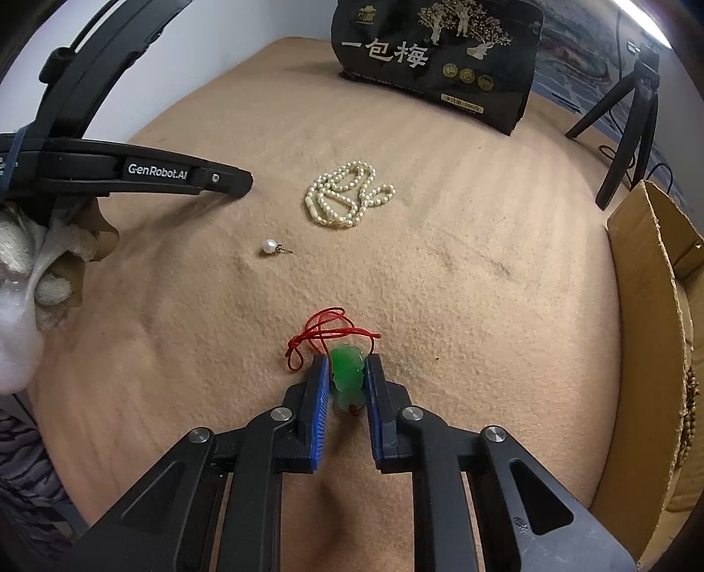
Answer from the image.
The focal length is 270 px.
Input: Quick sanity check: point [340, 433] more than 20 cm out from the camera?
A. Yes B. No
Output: B
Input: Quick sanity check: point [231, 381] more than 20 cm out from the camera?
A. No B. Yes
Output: A
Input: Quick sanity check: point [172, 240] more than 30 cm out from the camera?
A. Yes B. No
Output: B
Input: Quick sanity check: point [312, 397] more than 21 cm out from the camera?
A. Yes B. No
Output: B
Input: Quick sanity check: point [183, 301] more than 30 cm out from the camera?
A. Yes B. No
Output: B
